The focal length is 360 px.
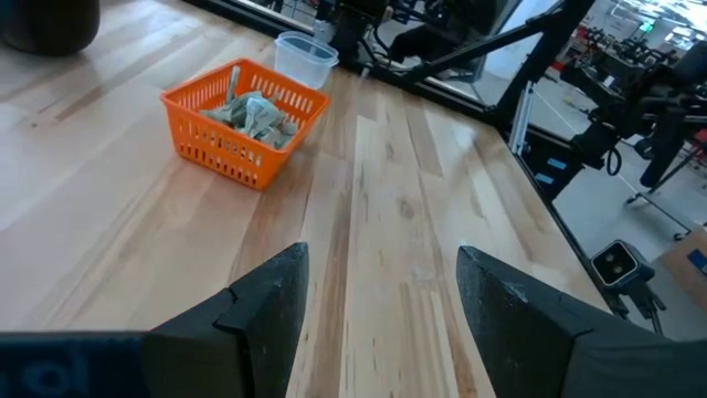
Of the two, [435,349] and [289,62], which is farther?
[289,62]

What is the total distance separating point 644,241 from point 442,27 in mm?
2445

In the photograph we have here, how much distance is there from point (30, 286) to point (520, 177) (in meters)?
0.617

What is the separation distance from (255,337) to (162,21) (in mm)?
632

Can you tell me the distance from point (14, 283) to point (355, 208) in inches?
10.03

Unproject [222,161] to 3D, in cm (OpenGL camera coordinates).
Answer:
(-11.7, 3.5, -31.3)

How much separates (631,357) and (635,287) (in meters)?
0.479

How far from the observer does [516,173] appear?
1.992 feet

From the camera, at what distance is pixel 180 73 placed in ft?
1.449

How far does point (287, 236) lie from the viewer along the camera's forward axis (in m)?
0.300

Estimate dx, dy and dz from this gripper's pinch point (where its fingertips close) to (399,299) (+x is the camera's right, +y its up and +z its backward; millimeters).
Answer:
(25, -60, -183)

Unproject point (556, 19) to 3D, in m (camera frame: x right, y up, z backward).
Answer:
(0.358, 0.328, -0.635)

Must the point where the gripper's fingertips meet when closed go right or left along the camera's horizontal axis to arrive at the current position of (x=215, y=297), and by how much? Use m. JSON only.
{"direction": "left", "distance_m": 0.038}

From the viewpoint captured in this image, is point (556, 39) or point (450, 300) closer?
point (450, 300)

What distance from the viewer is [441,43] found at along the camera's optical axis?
2.334 feet

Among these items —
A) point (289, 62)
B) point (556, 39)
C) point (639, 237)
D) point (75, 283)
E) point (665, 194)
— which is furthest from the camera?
point (665, 194)

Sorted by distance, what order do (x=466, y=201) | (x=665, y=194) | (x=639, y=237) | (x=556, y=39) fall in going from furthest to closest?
(x=665, y=194)
(x=639, y=237)
(x=556, y=39)
(x=466, y=201)

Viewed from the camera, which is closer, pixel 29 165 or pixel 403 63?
pixel 29 165

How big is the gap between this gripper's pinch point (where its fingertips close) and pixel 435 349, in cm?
18.9

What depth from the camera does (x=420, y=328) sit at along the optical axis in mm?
278

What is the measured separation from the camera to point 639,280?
417mm

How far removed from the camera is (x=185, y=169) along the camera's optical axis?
1.035ft

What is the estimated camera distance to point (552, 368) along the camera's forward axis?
64 millimetres

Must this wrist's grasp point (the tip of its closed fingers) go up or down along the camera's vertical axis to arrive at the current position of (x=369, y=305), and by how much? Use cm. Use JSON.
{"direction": "down", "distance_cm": 6.1}

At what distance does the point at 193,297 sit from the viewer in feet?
0.753

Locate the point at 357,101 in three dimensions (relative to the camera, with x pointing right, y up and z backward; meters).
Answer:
(0.001, 0.165, -0.585)

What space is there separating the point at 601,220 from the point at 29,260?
2.745 m
